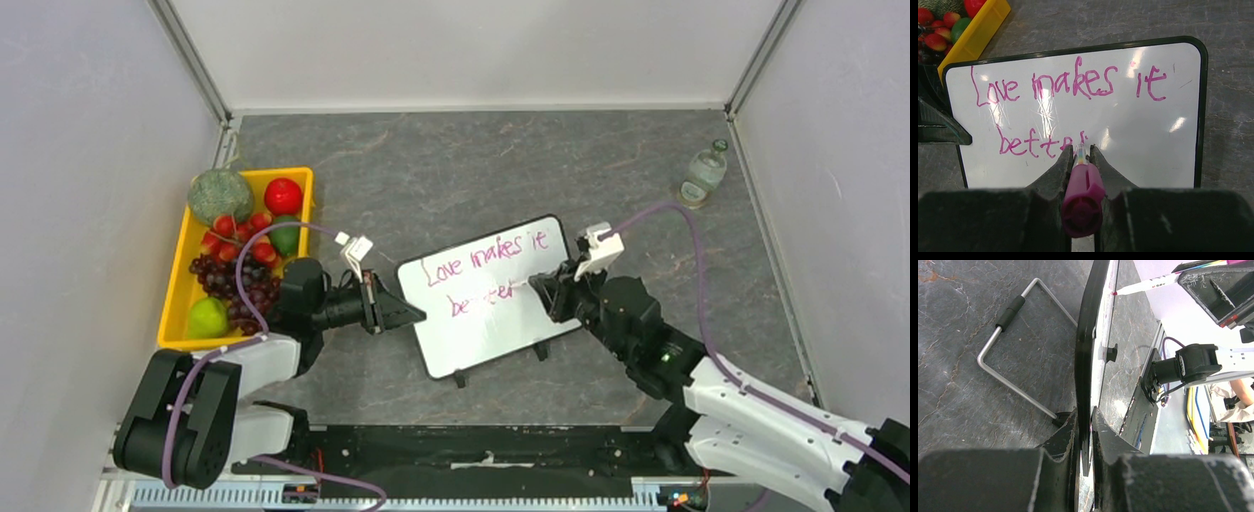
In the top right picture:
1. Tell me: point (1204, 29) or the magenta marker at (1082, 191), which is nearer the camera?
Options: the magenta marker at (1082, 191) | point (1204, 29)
the magenta marker at (1082, 191)
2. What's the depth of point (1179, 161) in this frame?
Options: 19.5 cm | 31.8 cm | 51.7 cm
19.5 cm
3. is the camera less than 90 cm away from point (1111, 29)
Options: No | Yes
Yes
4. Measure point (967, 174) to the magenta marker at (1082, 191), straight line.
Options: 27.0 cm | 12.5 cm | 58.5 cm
27.0 cm
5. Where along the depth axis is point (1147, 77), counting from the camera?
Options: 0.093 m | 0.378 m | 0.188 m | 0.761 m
0.188 m
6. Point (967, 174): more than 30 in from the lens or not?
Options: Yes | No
No
